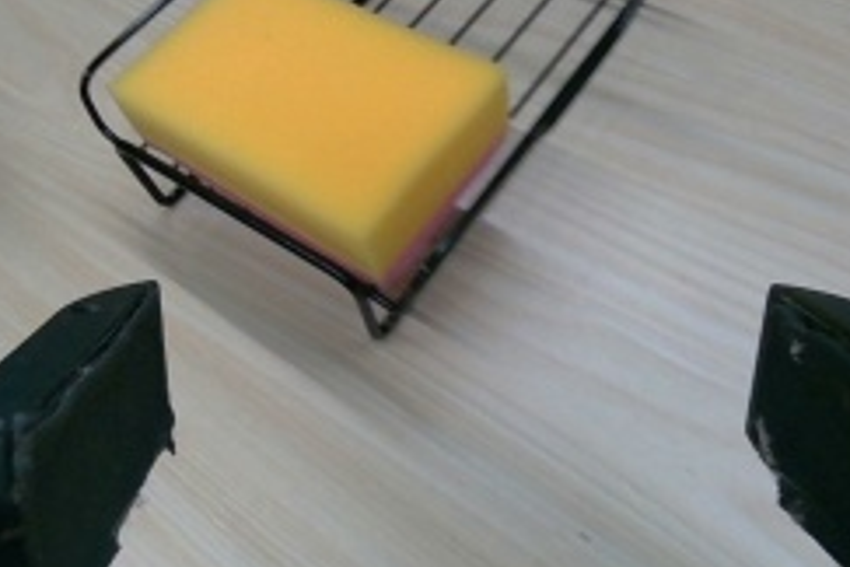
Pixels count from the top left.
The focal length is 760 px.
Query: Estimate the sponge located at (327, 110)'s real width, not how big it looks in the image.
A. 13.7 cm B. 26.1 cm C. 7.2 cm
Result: C. 7.2 cm
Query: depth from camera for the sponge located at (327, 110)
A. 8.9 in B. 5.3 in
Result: A. 8.9 in
